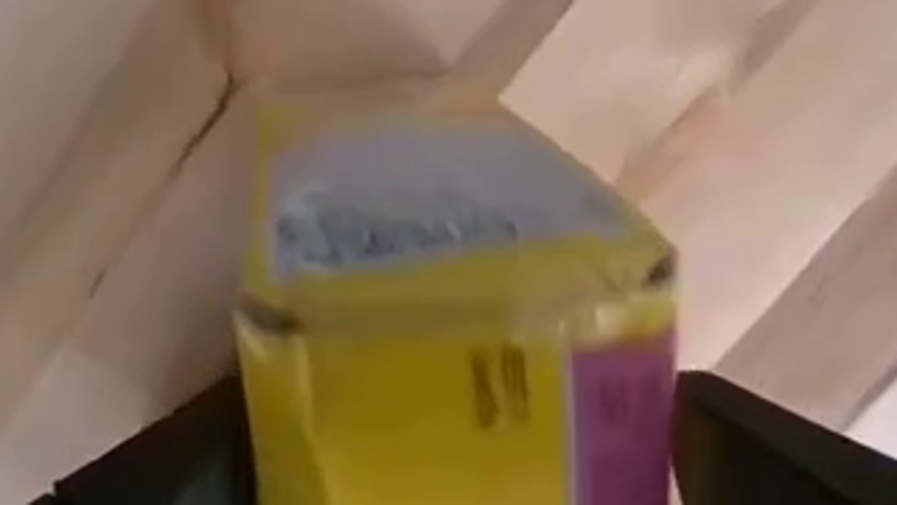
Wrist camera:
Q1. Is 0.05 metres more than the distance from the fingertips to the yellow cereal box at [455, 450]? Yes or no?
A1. yes

